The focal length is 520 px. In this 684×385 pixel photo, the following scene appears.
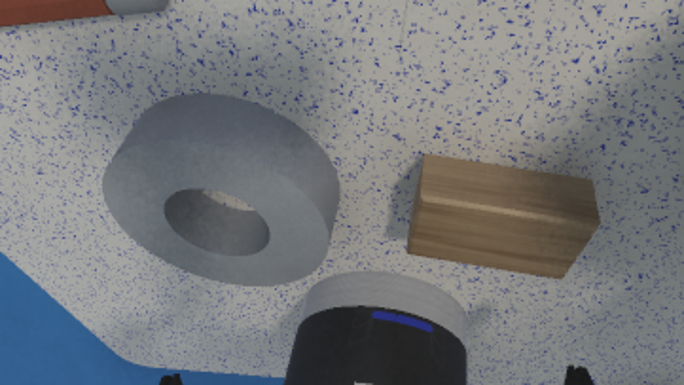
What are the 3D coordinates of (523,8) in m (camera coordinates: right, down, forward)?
(0.039, -0.039, 0.110)

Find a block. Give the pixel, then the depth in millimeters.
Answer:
(501, 217), 134 millimeters

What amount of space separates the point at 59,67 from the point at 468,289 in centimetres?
15.1

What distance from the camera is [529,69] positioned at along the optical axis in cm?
12.1

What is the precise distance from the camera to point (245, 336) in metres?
0.258

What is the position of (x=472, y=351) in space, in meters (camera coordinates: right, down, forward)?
(0.059, 0.071, 0.230)

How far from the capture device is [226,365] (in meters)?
0.290

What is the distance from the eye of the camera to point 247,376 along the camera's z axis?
299mm

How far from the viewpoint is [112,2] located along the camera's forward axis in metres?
0.119

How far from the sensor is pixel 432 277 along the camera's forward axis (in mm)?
192

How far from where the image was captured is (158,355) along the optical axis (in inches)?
11.67

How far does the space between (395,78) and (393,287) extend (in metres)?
0.087

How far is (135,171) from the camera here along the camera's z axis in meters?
0.144
